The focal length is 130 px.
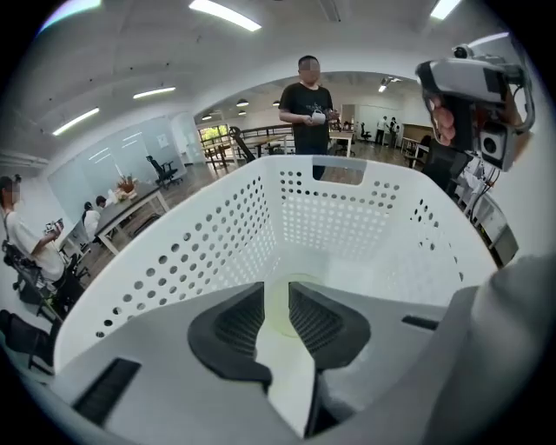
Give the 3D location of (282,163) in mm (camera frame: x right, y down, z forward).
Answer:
(10, -99, 217)

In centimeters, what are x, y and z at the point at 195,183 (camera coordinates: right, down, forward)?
(-210.8, -95.4, 303.8)

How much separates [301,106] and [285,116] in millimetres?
173

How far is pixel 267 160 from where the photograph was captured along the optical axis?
0.222 metres

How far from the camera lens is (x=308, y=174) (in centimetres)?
21.0

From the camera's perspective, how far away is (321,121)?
0.884 m

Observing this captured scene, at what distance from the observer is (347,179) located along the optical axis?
2.305 metres

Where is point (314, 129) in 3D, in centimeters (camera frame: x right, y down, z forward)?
(32.9, -80.0, 100.1)

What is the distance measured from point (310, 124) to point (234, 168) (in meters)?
3.168

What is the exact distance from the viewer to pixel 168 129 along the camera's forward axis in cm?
307.8

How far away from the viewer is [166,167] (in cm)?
332.3

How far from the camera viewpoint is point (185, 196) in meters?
2.533

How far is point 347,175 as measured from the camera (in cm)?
246.4

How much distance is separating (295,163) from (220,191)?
0.128 meters

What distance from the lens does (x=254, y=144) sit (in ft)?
7.388
